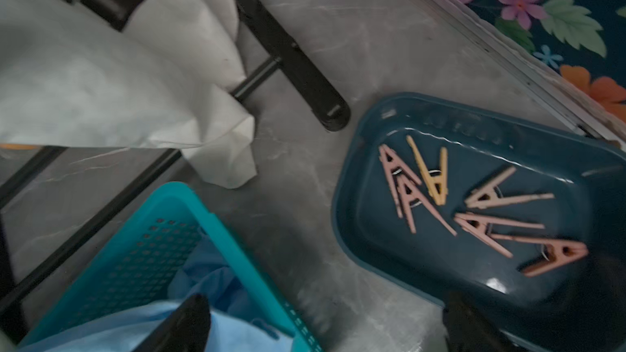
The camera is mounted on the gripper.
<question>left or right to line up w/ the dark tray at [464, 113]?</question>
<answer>right</answer>
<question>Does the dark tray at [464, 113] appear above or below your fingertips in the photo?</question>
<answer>above</answer>
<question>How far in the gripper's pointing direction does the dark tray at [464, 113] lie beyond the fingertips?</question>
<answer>roughly 200 millimetres</answer>
